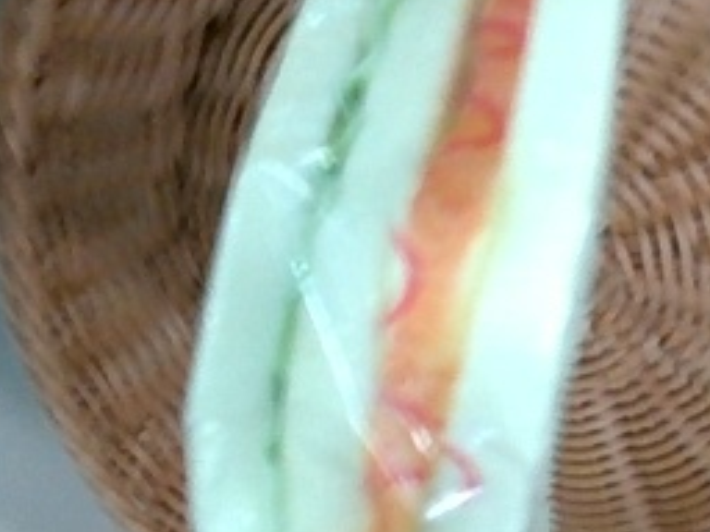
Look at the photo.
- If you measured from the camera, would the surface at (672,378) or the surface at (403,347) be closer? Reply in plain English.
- In the comparison between the surface at (672,378) and the surface at (403,347), the closer to the camera is the surface at (403,347).
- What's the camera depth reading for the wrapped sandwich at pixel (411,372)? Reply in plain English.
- The camera is separated from the wrapped sandwich at pixel (411,372) by 123 mm.
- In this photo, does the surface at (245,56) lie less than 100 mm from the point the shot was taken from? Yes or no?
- no
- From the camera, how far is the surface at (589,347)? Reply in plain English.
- The photo places the surface at (589,347) at a depth of 298 mm.
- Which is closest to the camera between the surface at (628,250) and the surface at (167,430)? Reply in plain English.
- In this photo, of the surface at (628,250) and the surface at (167,430), the one closer to the camera is the surface at (628,250).
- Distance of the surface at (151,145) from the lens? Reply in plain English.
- Relative to the camera, the surface at (151,145) sits at a depth of 310 mm.
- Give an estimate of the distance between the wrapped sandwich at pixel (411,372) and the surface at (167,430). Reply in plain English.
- The estimated distance from the surface at (167,430) to the wrapped sandwich at pixel (411,372) is 223 mm.
